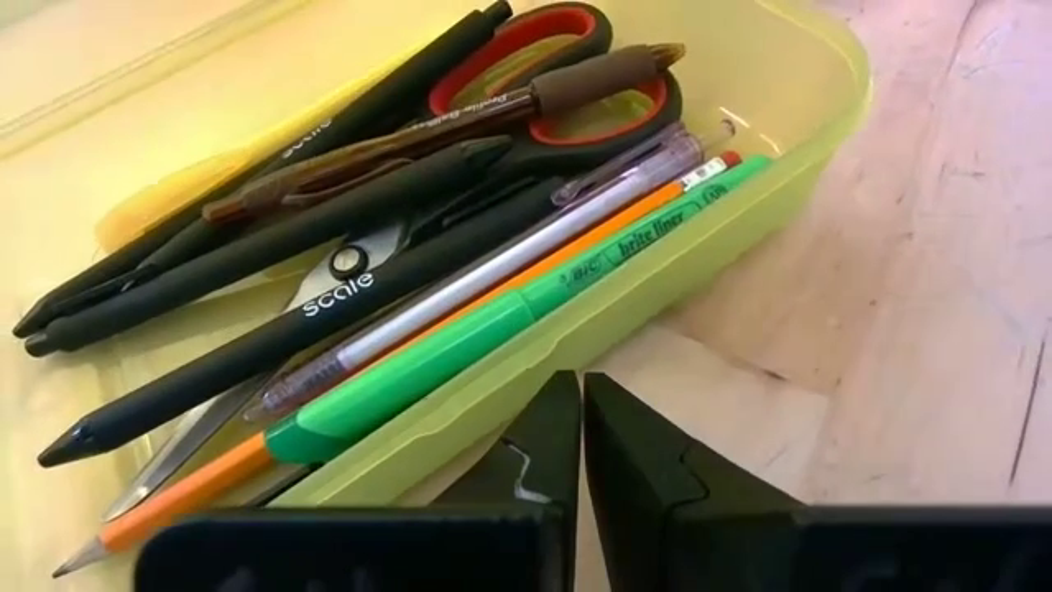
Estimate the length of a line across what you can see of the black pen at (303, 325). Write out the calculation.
Actual size ≈ 13.8 cm
Opposite edges: (39, 463), (551, 197)
Size in the image = √((551 − 39)² + (463 − 197)²) = 577 px
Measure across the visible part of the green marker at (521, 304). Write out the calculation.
Actual size ≈ 13.3 cm
Opposite edges: (276, 458), (759, 156)
Size in the image = √((759 − 276)² + (458 − 156)²) = 570 px
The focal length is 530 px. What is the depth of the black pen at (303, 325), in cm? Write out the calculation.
Distance from the camera = focal length × actual size / size in the image = 530 × 13.8 / 577 = 12.7 cm
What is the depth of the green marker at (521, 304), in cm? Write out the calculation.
Distance from the camera = focal length × actual size / size in the image = 530 × 13.3 / 570 = 12.4 cm
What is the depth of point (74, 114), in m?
0.214
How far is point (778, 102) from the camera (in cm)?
16.1
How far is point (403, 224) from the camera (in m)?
0.140
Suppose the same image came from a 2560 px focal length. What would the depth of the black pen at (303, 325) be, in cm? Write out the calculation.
Distance from the camera = focal length × actual size / size in the image = 2560 × 13.8 / 577 = 61.2 cm
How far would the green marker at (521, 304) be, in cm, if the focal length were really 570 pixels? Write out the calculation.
Distance from the camera = focal length × actual size / size in the image = 570 × 13.3 / 570 = 13.3 cm
